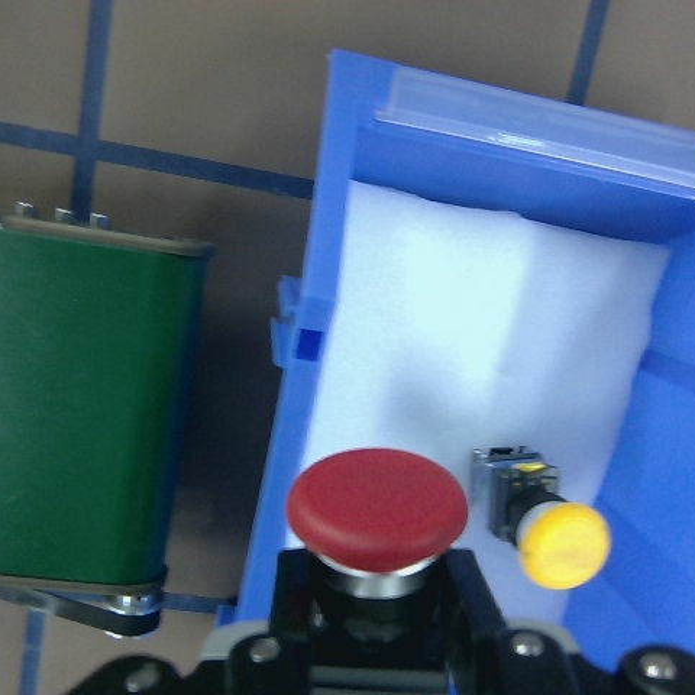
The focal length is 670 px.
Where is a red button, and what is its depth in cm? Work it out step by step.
Position in the image: (378, 510)
Edge pixels: (287, 510), (466, 510)
Apparent span = 466 - 287 = 179 px
Actual span ≈ 4.1 cm
Depth = focal length · actual span / apparent span = 670 · 4.1 / 179 = 15.3 cm
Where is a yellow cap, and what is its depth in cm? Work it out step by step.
Position in the image: (565, 542)
Edge pixels: (519, 545), (610, 545)
Apparent span = 610 - 519 = 91 px
Actual span ≈ 3.7 cm
Depth = focal length · actual span / apparent span = 670 · 3.7 / 91 = 27.2 cm
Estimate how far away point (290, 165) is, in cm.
33.7
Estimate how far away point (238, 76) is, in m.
0.33
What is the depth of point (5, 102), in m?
0.32
